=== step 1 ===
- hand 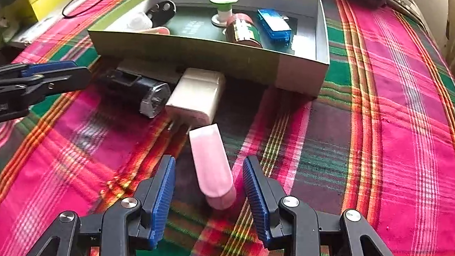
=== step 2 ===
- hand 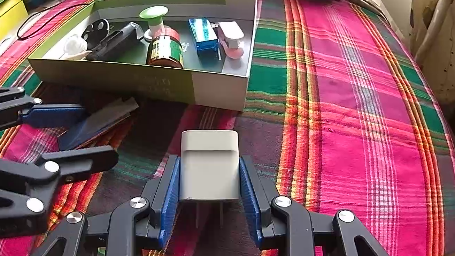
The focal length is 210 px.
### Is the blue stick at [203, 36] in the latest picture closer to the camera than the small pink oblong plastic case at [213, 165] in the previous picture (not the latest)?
nope

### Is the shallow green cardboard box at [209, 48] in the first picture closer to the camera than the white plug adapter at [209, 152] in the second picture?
nope

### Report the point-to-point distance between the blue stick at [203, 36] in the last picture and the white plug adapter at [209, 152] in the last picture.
roughly 13 cm

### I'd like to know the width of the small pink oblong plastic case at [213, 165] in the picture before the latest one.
roughly 2 cm

